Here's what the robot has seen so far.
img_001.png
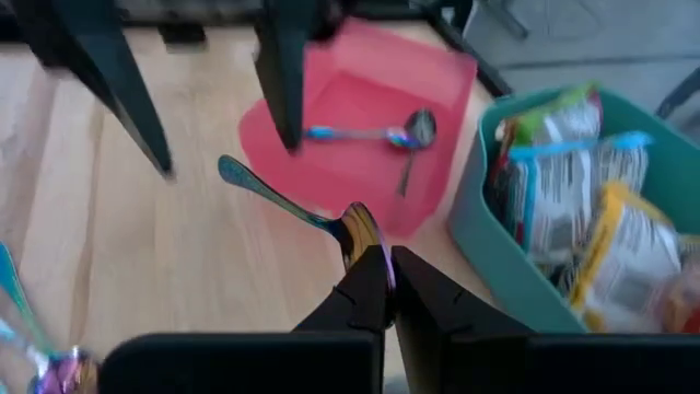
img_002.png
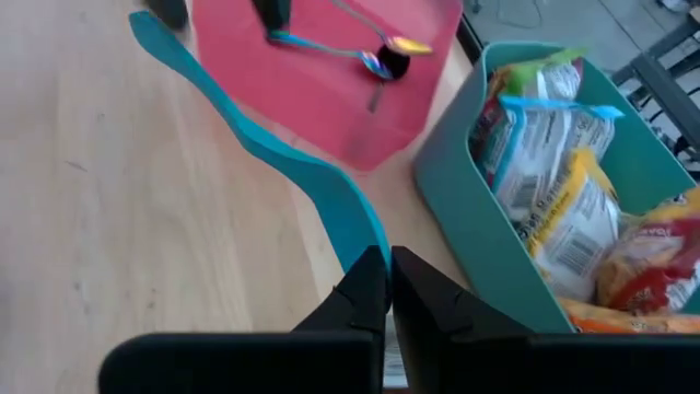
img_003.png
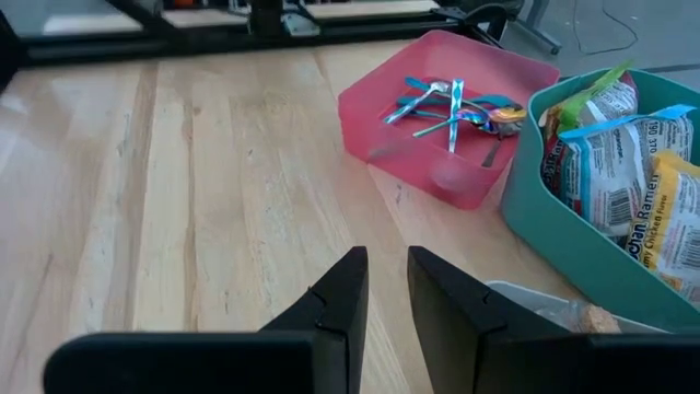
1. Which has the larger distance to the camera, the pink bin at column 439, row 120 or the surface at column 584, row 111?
the pink bin at column 439, row 120
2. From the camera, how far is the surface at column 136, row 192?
about 35.8 centimeters
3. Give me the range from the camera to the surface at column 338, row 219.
about 35.2 centimeters
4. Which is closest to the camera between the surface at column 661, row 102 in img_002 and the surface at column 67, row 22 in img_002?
the surface at column 67, row 22 in img_002
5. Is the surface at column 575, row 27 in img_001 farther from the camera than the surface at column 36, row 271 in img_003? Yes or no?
yes
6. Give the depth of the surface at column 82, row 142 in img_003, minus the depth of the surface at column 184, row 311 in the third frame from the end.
13.6 centimeters
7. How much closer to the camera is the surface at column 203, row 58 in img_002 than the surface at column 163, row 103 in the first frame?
12.9 centimeters
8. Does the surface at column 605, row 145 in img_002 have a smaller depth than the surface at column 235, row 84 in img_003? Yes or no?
yes
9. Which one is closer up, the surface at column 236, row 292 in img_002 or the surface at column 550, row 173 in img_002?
the surface at column 236, row 292 in img_002
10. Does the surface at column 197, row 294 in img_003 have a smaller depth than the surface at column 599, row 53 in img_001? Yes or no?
yes
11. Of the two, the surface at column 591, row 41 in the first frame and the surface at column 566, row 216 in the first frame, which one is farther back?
the surface at column 591, row 41 in the first frame
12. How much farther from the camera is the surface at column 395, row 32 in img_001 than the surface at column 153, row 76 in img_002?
32.2 centimeters
